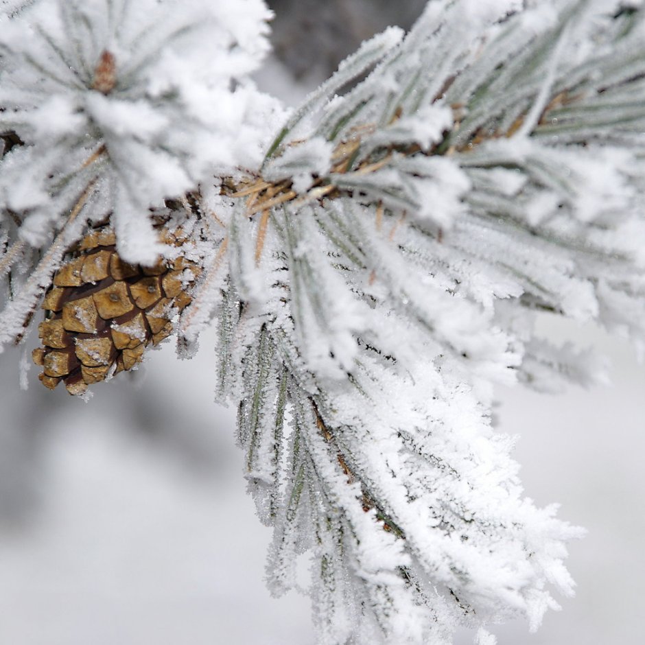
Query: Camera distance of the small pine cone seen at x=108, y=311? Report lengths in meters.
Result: It's roughly 0.19 m from the lens.
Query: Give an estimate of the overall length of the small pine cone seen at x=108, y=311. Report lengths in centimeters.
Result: I'd guess 4 cm.
